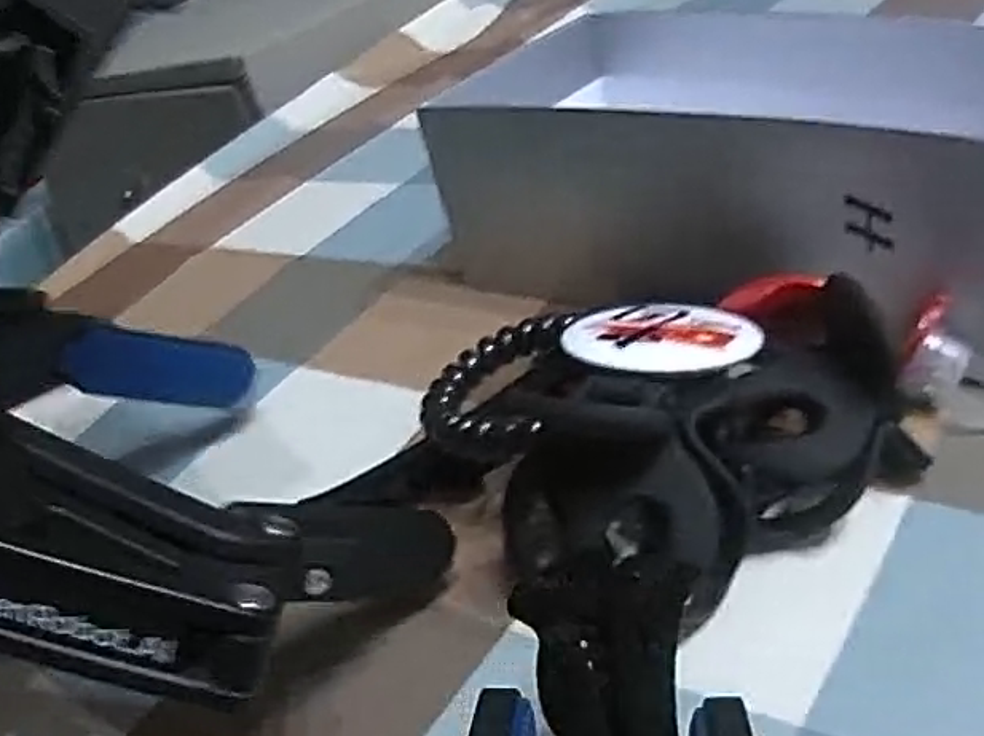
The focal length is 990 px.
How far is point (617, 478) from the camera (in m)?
0.179
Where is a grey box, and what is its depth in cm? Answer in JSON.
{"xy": [629, 156], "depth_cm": 24.7}
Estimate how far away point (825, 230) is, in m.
0.229
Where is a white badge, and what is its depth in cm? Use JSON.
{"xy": [637, 336], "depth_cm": 20.2}
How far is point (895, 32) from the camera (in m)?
0.277
